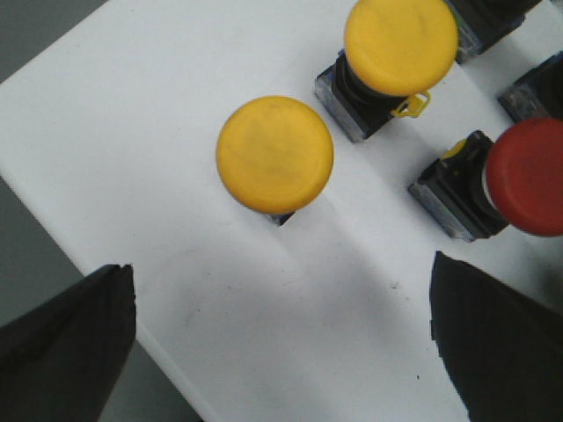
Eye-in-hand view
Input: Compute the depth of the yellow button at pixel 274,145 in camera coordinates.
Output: 0.136m
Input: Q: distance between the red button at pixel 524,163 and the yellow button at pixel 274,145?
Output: 0.080m
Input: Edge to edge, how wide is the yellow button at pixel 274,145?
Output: 0.037m
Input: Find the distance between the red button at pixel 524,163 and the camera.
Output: 0.139m
